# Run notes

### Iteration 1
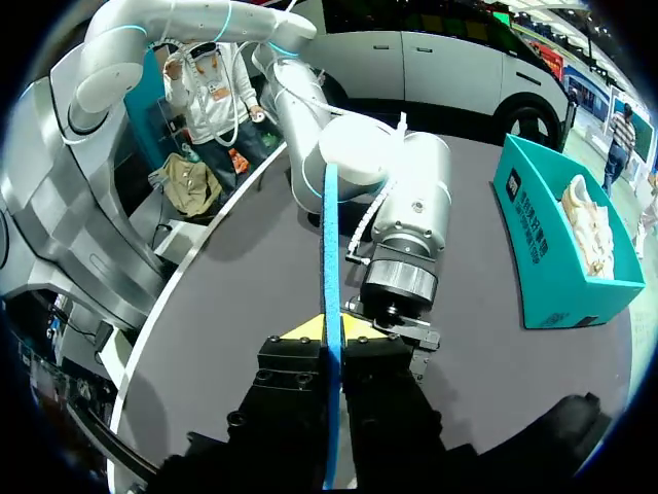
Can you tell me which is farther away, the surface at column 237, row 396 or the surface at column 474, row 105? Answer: the surface at column 474, row 105

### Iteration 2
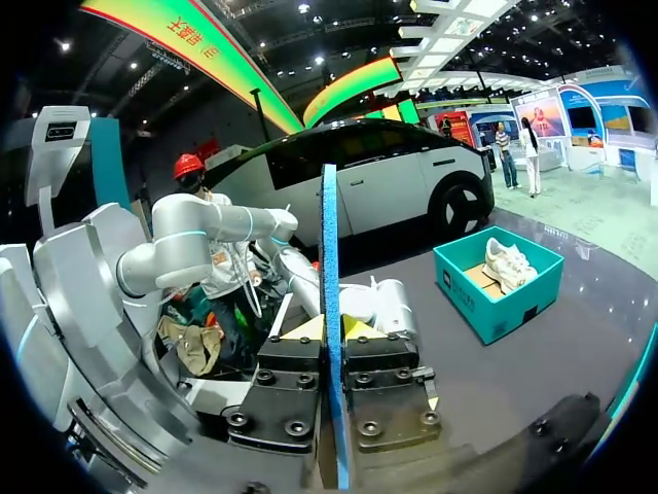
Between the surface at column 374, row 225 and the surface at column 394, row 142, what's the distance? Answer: 42.8 inches
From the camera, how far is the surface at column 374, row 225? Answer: 106.8 inches
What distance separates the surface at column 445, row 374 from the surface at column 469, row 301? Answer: 8.1 inches
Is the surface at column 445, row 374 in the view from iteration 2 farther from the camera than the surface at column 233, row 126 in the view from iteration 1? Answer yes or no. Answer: no
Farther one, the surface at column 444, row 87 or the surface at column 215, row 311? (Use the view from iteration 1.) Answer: the surface at column 444, row 87
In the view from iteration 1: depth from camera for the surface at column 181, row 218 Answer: 39.6 inches
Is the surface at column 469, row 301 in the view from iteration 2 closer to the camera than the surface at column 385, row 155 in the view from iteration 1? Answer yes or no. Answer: no
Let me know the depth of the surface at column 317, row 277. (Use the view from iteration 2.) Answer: 25.3 inches
